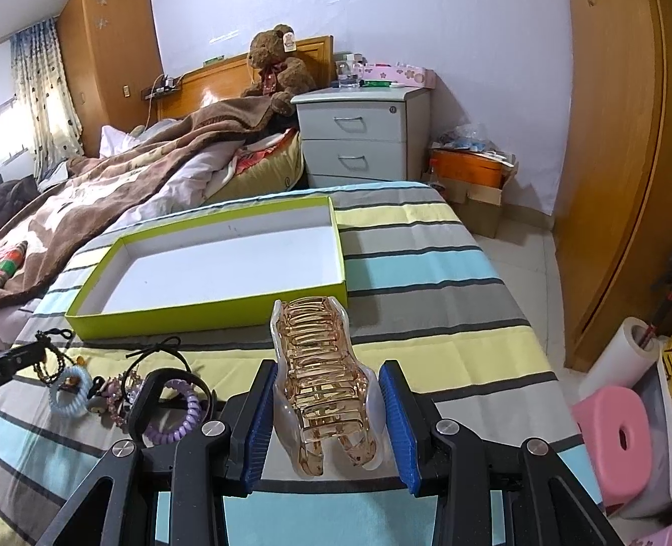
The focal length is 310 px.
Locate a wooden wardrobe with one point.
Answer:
(631,155)

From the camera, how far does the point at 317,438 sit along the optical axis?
0.294 feet

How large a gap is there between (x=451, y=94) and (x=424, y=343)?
128.1 cm

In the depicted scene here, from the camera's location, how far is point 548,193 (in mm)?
1129

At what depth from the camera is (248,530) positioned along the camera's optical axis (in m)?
0.116

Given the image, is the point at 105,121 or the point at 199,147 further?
the point at 105,121

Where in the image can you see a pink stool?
(616,436)

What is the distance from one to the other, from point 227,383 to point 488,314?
201 millimetres

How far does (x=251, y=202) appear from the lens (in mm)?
416

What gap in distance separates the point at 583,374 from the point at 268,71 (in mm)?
1552

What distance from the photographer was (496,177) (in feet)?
3.363

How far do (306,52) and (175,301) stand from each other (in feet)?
4.507

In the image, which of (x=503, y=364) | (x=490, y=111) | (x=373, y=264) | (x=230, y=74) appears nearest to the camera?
(x=503, y=364)

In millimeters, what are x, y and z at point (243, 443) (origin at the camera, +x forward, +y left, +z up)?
(67, 23, -43)

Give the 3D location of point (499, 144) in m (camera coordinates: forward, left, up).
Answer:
(1.124, -0.708, 0.566)

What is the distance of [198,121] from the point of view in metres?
1.082

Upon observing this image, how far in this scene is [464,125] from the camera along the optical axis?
1.139m

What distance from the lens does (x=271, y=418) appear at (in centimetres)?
9.4

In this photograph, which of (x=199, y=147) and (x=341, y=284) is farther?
(x=199, y=147)
